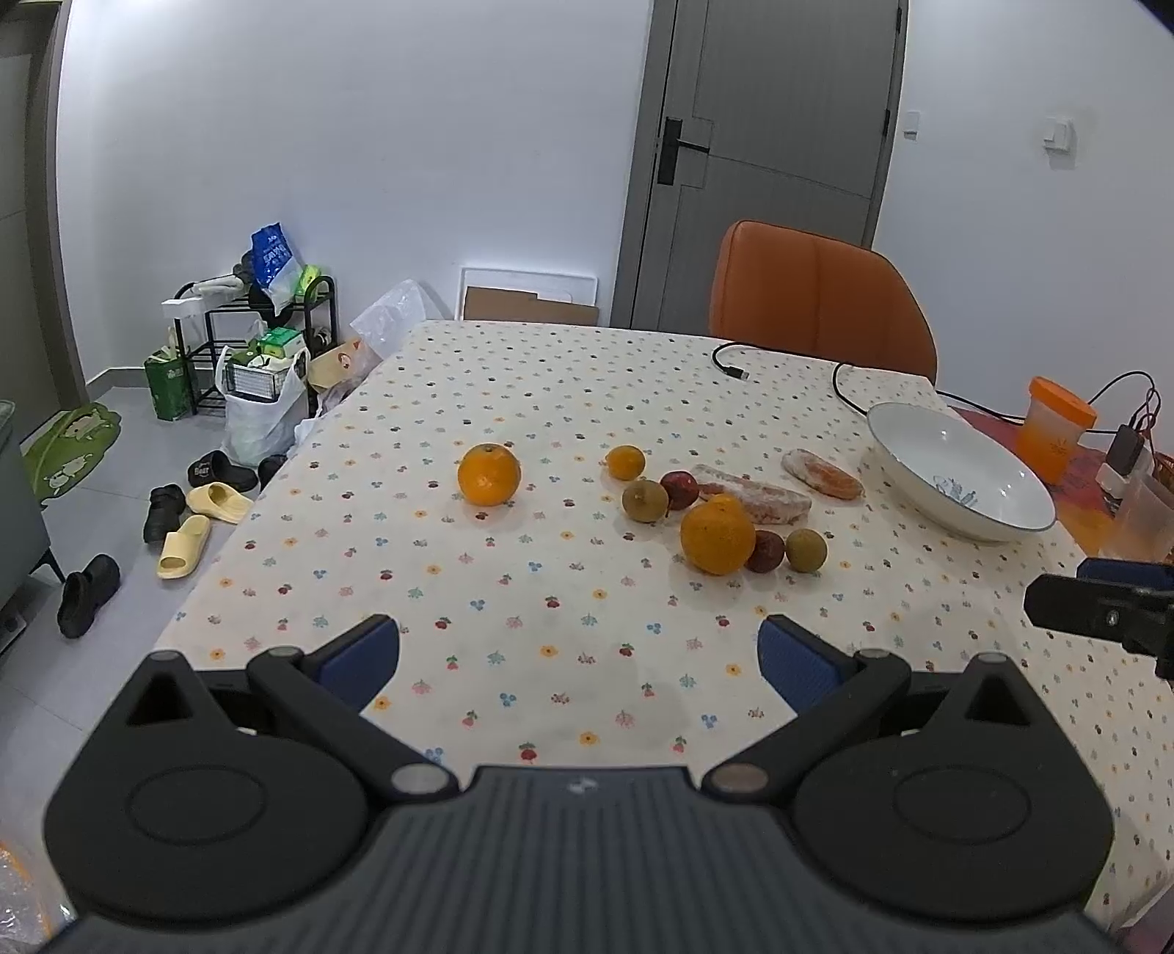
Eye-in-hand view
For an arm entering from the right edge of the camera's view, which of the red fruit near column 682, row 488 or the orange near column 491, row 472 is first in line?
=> The red fruit.
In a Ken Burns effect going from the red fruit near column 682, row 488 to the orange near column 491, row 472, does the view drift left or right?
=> Left.
